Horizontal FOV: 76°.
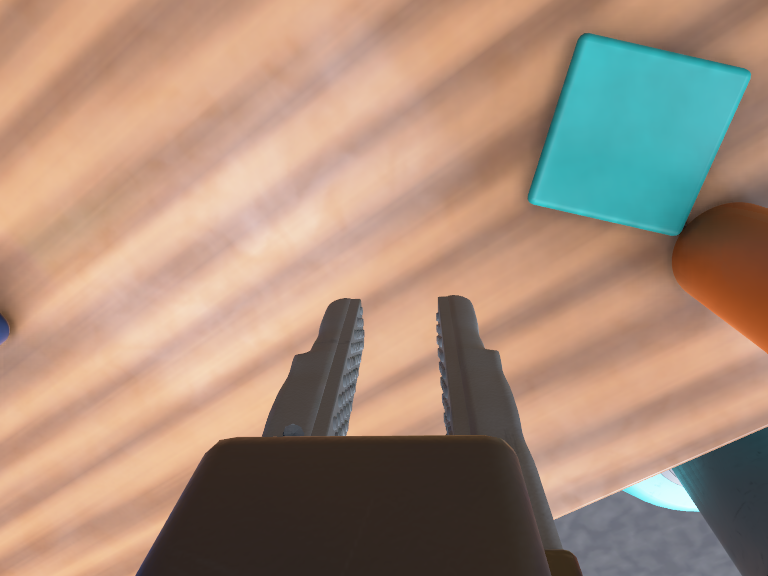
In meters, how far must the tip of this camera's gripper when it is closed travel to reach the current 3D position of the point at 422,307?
0.151

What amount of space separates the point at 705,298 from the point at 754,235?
4.0cm

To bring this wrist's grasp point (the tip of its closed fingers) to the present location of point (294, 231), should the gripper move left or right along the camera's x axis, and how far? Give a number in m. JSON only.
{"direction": "left", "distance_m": 0.061}

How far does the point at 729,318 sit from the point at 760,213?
0.058 meters

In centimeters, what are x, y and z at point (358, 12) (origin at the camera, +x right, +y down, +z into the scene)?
(-1.3, -14.5, 26.0)

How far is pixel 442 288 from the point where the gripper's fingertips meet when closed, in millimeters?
148

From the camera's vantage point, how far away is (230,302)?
1.076ft

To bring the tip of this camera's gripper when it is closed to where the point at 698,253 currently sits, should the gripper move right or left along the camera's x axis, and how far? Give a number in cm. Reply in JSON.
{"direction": "right", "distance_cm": 16.2}

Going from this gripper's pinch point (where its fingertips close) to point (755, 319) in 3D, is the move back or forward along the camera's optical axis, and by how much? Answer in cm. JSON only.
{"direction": "forward", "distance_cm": 4.9}

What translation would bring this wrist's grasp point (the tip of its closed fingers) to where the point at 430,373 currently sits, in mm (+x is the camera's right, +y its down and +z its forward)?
(26, 47, 167)

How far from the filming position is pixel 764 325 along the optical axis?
0.211 m

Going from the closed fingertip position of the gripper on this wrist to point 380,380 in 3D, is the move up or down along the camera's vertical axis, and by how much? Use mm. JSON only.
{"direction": "down", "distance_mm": 53}

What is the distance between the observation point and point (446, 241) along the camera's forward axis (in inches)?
11.86

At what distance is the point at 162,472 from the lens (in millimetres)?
386

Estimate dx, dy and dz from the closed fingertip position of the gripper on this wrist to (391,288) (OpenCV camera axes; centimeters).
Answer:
(-0.1, -1.0, 14.7)

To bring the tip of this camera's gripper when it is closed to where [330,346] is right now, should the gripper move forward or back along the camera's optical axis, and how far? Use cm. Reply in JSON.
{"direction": "back", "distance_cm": 3.5}

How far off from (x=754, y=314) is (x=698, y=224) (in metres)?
0.075

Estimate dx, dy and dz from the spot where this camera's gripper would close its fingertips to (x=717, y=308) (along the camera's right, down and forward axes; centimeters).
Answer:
(16.3, 0.0, 8.2)

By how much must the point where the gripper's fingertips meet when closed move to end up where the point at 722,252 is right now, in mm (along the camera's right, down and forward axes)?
(162, -28, 77)

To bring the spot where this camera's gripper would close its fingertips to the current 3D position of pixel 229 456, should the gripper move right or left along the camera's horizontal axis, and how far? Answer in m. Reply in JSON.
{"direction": "left", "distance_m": 0.020}
